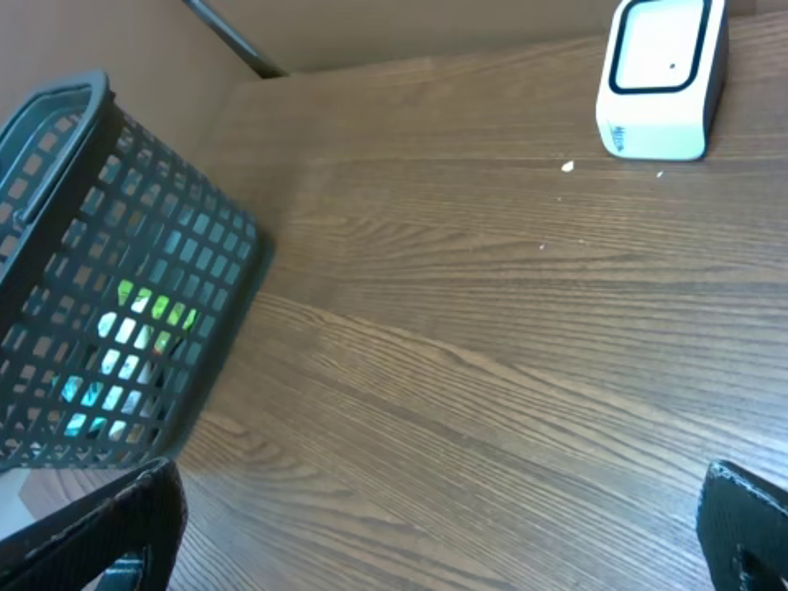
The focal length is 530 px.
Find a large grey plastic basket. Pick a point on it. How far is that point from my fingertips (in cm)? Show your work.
Where the fingertips would meet: at (437, 488), depth ~ 9.5 cm
Large grey plastic basket: at (69, 368), depth ~ 54.6 cm
Forward = object depth - fingertip depth = 54.6 - 9.5 = 45.1 cm
Right of the fingertips ~ -38.2 cm
Down from the fingertips ~ 4.4 cm
Straight-line distance = sqrt(forward**2 + right**2 + down**2) = sqrt(45.1**2 + (-38.2)**2 + 4.4**2) = 59.3 cm
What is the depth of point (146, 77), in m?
0.939
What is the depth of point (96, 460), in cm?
59.0
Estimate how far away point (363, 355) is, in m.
0.576
